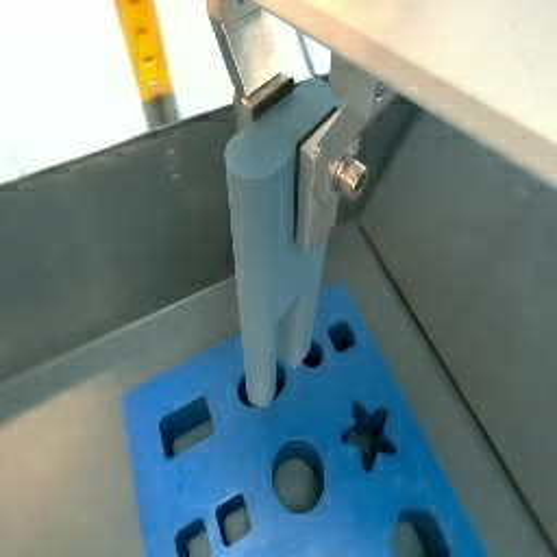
### How far away does the spot at (46, 462) sit from the point where this was shot?
[A] 14.9 cm
[B] 70.0 cm
[C] 32.3 cm
[D] 151.3 cm
[C]

### Give an estimate of the distance between the spot at (46, 462) and the spot at (316, 490).
[A] 25.8 cm
[B] 90.6 cm
[C] 169.9 cm
[D] 48.4 cm
[A]

### The spot at (316, 490) — depth?
[A] 10.8 cm
[B] 30.6 cm
[C] 51.5 cm
[D] 18.2 cm
[B]

### What depth does the camera see the spot at (223, 175) at?
[A] 20.7 cm
[B] 35.8 cm
[B]

### From the camera's point of view, is the spot at (410, 340) more than 20 cm away?
[A] No
[B] Yes
[B]

### Quick one: depth of the spot at (155, 427)?
[A] 28.9 cm
[B] 48.6 cm
[C] 81.8 cm
[D] 17.2 cm
[A]

### How far away from the viewer does the spot at (53, 347) sit?
[A] 22.3 cm
[B] 96.0 cm
[C] 59.0 cm
[D] 36.3 cm
[D]

### 2.9 cm: is the spot at (403, 46) farther than that from the camera?
[A] Yes
[B] No
[A]

